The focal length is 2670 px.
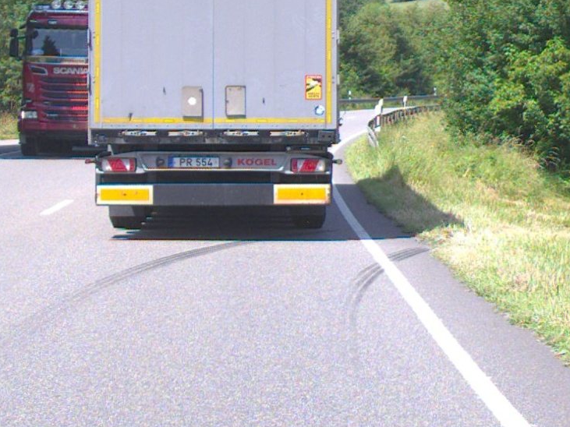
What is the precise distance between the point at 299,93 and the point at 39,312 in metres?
8.44

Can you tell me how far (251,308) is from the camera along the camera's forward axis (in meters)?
18.4

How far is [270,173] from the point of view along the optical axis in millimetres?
28715

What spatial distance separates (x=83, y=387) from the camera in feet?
44.6

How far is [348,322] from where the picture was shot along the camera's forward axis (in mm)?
17419

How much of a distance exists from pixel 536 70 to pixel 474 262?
30.8 m

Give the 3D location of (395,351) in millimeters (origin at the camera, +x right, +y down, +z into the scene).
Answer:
(643, 791, 15507)

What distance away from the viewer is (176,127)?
26118 mm

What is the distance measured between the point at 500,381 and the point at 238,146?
15.8 meters

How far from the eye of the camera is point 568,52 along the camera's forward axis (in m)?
52.3

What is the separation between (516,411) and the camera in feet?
41.7

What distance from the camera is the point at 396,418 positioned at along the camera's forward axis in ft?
40.9

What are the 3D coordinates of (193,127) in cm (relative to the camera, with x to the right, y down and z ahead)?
(-89, -84, 2610)

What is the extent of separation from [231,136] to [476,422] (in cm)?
1408

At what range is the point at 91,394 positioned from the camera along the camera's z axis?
13263 millimetres

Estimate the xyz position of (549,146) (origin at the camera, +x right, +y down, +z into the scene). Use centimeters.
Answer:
(536, -136, 5409)
